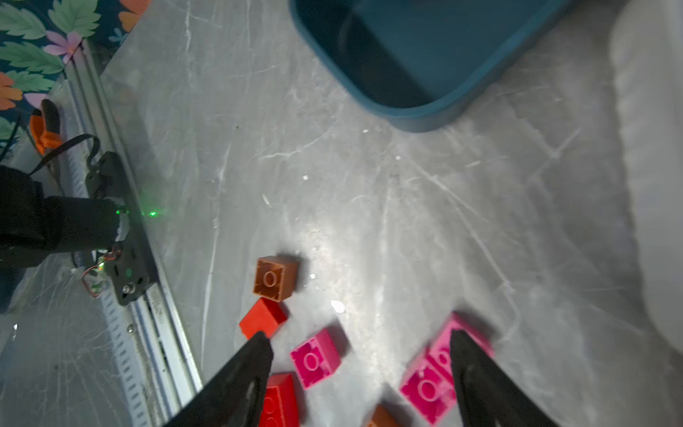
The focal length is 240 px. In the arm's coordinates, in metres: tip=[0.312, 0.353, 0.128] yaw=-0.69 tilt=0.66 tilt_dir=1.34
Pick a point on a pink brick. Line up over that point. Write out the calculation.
Pink brick: at (316, 359)
Going straight down, the gripper lands at: (400, 288)
Gap right in the image ≈ -0.069 m
Gap up in the image ≈ -0.055 m
Image right, in the arm's axes = (cos(yaw), sin(yaw)) = (cos(-0.69), sin(-0.69)) = (0.771, -0.637)
Image up, in the arm's axes = (-sin(yaw), cos(yaw)) = (0.637, 0.771)
Move = gap right × image right + gap up × image up = -0.069 × (0.771, -0.637) + (-0.055) × (0.637, 0.771) = (-0.088, 0.002) m
Target = tip + move = (0.312, 0.353) + (-0.088, 0.002) = (0.224, 0.355) m
Length of the move = √((-0.088)² + 0.002²) = 0.088 m
Lined up already (within 0.02 m)? 0.088 ≥ 0.02, so no
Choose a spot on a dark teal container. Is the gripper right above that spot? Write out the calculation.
Dark teal container: at (413, 55)
Going straight down, the gripper lands at: (400, 288)
Gap right in the image ≈ 0.015 m
Gap up in the image ≈ 0.186 m
Image right, in the arm's axes = (cos(yaw), sin(yaw)) = (cos(-0.69), sin(-0.69)) = (0.771, -0.637)
Image up, in the arm's axes = (-sin(yaw), cos(yaw)) = (0.637, 0.771)
Move = gap right × image right + gap up × image up = 0.015 × (0.771, -0.637) + 0.186 × (0.637, 0.771) = (0.130, 0.134) m
Target = tip + move = (0.312, 0.353) + (0.130, 0.134) = (0.442, 0.487) m
Length of the move = √(0.130² + 0.134²) = 0.187 m
Lined up (within 0.02 m)? 0.187 ≥ 0.02, so no
